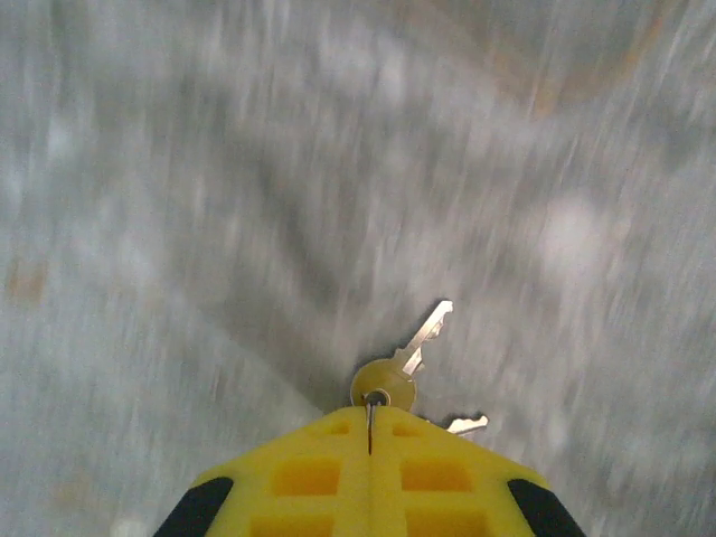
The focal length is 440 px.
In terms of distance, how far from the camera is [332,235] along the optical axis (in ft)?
0.29

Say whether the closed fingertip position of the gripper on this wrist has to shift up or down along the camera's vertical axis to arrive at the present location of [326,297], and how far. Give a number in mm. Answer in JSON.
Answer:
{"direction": "up", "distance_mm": 29}

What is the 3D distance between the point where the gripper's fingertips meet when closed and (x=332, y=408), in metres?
0.01

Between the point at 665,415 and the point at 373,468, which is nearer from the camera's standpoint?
the point at 373,468

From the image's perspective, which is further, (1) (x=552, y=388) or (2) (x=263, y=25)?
(1) (x=552, y=388)

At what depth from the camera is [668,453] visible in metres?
0.11

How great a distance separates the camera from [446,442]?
7.4 centimetres

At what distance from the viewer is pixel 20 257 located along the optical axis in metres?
0.08

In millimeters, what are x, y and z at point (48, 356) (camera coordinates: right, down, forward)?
(-62, 17, 85)

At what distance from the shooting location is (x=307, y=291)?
91mm

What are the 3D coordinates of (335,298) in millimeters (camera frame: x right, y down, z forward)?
(-6, 6, 92)

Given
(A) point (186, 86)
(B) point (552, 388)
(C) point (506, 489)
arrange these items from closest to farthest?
(C) point (506, 489)
(A) point (186, 86)
(B) point (552, 388)

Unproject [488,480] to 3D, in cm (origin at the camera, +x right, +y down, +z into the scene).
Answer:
(1.8, 3.1, 6.3)

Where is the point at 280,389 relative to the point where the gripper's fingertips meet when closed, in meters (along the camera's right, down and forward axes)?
(-0.019, -0.009, 0.000)

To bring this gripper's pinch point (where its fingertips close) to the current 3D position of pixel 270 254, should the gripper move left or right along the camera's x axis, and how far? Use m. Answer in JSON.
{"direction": "left", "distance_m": 0.020}

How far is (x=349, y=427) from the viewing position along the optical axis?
80 millimetres

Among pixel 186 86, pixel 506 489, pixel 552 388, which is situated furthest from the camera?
pixel 552 388

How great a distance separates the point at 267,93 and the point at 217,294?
4.0 centimetres

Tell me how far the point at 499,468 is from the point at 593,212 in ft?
0.20

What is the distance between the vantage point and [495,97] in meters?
0.09

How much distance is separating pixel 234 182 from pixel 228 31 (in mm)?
28

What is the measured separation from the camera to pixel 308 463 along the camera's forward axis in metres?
0.07

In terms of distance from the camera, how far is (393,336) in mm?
95

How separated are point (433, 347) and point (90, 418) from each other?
73mm

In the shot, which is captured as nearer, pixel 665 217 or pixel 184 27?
pixel 184 27
